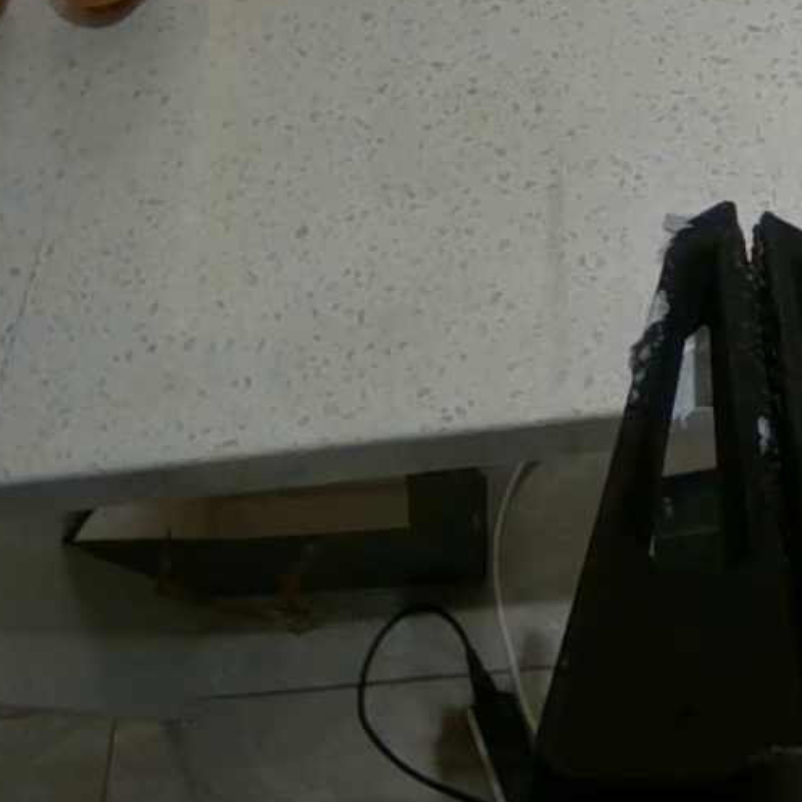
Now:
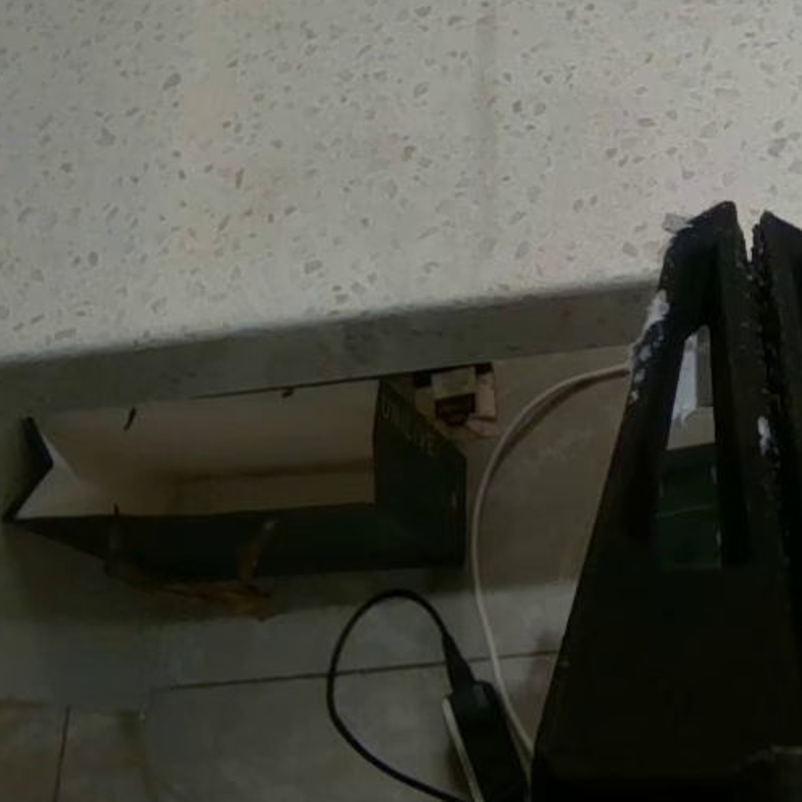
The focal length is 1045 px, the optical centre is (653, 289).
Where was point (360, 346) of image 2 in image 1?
[461, 451]
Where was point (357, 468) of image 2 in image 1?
[385, 490]
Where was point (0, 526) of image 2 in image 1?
[61, 548]
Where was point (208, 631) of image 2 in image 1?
[245, 644]
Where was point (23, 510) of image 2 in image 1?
[81, 533]
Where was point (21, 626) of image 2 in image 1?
[79, 641]
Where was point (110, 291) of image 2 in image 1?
[263, 408]
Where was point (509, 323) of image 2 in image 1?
[578, 436]
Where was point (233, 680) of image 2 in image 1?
[269, 689]
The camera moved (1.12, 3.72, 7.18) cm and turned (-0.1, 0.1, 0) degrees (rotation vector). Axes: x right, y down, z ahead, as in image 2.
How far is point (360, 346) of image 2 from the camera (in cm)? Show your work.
Match in image 1: (461, 451)
Lens distortion: small
With the camera's turn undone = (461, 451) rotated by (0.1, -0.1, 0) degrees = (459, 449)
Shift in y = 449 − 346 = 103 px
Pixels from centre = 449 − 289 = 160 px
Depth = (focal length × move down − pixels from centre × move ahead) ÷ shift = (1045 × 3.72 − 160 × 7.18) ÷ 103 = (3887.4 − 1148.8) ÷ 103 = 2738.6 ÷ 103 = 26.6 cm
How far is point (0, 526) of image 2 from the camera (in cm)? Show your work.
Match in image 1: (61, 548)
Lens distortion: small
With the camera's turn undone = (61, 548) rotated by (0.1, -0.1, 0) degrees = (59, 546)
Shift in x = 59 − 0 = 59 px
Pixels from centre = 59 − 653 = -594 px
Depth = (focal length × move right − pixels from centre × move ahead) ÷ shift = (1045 × 1.12 − (-594) × 7.18) ÷ 59 = (1170.4 − (-4264.92)) ÷ 59 = 5435.32 ÷ 59 = 92.1 cm
